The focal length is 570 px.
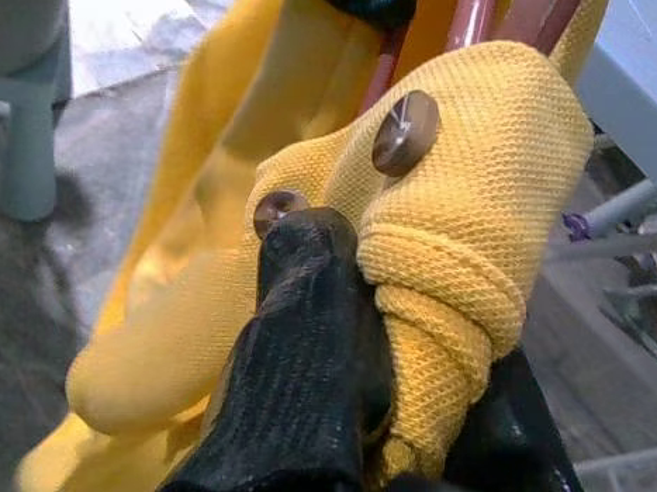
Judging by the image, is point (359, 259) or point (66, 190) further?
point (66, 190)

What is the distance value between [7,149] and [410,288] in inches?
38.97

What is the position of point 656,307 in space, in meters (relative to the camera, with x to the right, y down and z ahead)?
(0.729, 0.136, 1.267)

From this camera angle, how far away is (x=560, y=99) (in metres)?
0.08

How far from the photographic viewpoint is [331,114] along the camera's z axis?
0.16 m

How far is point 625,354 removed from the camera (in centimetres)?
116.4

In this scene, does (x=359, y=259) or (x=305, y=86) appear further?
(x=305, y=86)

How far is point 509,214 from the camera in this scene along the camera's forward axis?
67mm

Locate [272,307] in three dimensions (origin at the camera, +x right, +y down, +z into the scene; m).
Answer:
(-0.006, 0.007, 0.063)

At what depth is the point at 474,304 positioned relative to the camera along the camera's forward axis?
0.06 m

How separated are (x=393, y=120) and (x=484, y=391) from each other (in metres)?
0.04

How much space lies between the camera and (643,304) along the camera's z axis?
4.131ft

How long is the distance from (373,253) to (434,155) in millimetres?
15

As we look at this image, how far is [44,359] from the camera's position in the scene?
77.3 cm

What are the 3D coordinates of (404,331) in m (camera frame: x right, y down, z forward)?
(0.008, 0.009, 0.062)

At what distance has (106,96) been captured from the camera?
1.02m

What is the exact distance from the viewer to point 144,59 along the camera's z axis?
1.07 m

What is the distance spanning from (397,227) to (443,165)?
0.01 m

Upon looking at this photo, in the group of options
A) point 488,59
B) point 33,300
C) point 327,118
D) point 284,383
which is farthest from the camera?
point 33,300

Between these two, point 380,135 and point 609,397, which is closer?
point 380,135

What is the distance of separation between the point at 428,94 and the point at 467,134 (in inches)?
0.40

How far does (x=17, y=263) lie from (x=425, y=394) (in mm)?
893

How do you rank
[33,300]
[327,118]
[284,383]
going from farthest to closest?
[33,300]
[327,118]
[284,383]
